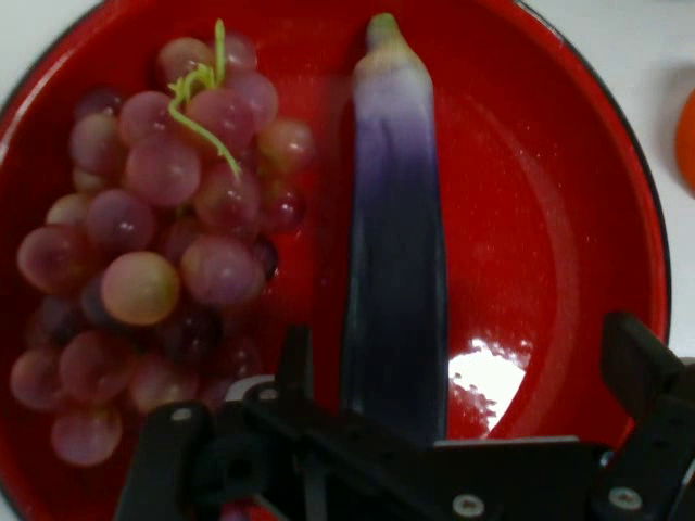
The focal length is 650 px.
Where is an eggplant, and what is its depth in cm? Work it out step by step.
Location: (393, 271)
Opposite edges: (352, 228), (442, 228)
Span in pixels = 442 - 352 = 90 px
True span: about 3.0 cm
Distance = focal length * true span / span in pixels = 650 * 3.0 / 90 = 21.7 cm
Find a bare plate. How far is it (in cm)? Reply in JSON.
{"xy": [565, 218], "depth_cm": 25.7}
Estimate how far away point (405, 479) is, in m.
0.10
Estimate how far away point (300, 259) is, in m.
0.26
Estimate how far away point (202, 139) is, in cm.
19.3
